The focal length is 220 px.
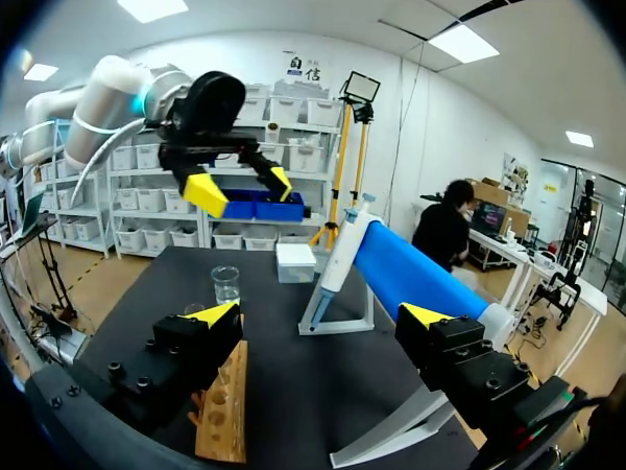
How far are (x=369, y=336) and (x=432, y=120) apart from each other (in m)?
2.919

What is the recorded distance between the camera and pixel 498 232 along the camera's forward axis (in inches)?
55.47

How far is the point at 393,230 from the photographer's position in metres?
2.755

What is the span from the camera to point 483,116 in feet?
7.643

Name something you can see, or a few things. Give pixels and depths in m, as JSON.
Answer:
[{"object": "smooth blue roll", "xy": [410, 276], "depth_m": 0.189}, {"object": "white stand", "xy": [342, 323], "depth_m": 0.449}, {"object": "pipette", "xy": [337, 264], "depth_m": 0.298}]

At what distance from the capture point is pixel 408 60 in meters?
1.952

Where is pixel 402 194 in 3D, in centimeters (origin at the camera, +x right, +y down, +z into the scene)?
(112.9, -50.6, 260.2)

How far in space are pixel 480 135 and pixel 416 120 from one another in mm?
1323

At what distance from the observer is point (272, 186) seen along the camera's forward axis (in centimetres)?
24.9

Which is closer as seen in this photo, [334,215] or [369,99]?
[369,99]

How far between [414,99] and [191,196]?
2954 millimetres

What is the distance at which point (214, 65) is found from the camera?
1.714 metres

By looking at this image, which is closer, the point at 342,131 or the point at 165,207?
the point at 342,131

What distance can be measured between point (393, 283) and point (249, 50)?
8.792 ft

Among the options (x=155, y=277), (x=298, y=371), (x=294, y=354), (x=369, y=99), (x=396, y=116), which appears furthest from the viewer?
(x=396, y=116)

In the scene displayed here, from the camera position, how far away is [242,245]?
2062mm

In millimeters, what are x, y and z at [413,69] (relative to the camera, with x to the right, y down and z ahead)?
(1276, -2118, 2011)

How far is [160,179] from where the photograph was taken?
199.7 cm
